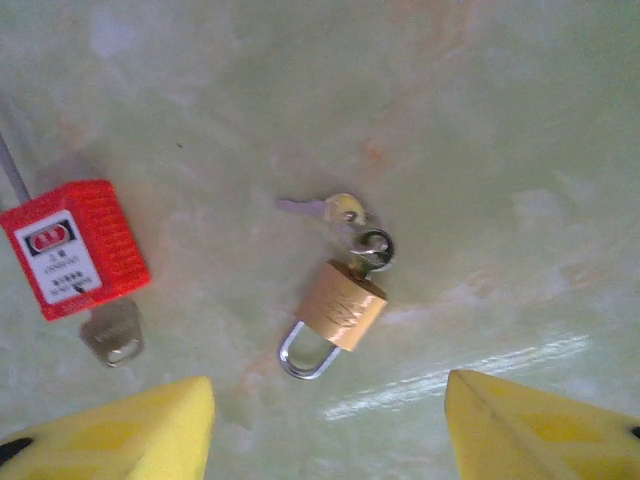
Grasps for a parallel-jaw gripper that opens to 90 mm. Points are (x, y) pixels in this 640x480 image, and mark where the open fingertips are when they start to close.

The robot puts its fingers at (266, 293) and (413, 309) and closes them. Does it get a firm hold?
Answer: No

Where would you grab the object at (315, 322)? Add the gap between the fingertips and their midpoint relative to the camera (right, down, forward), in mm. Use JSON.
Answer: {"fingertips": [[298, 362], [387, 236]], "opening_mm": 62, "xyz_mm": [6, 23, 145]}

